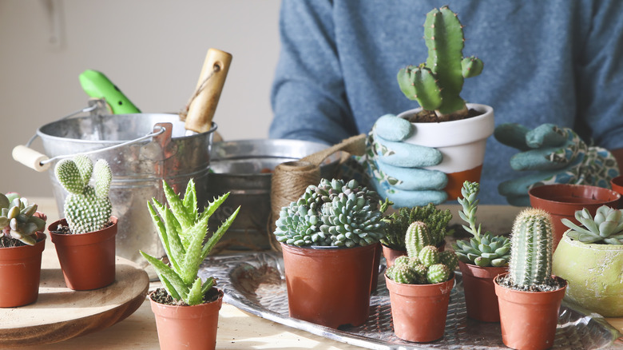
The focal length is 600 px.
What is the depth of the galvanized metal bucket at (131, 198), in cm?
83.6
